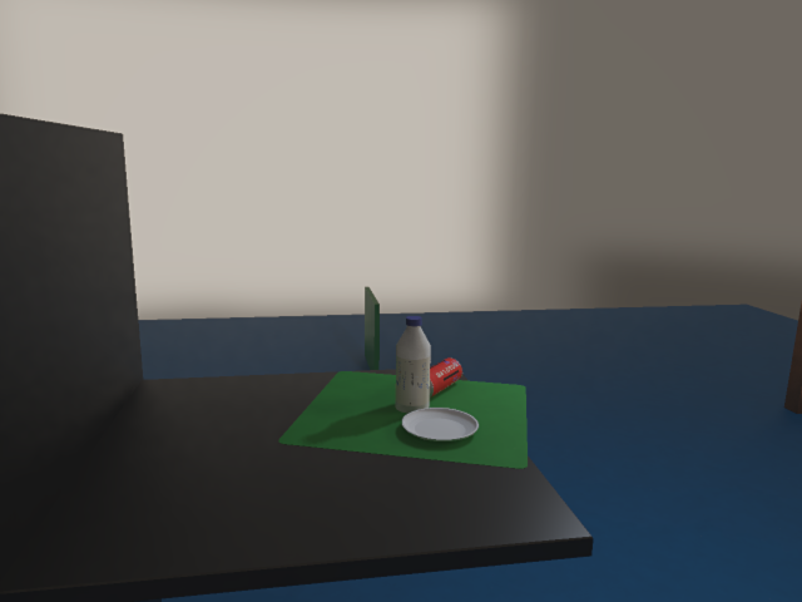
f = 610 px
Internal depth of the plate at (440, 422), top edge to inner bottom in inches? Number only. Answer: 0.5
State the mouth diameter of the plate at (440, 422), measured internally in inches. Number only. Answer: 5.1
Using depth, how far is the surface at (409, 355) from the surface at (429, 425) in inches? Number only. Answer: 5.2
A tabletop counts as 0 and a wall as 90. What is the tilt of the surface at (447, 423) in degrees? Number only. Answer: 2
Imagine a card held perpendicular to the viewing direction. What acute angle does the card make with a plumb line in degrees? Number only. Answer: 13
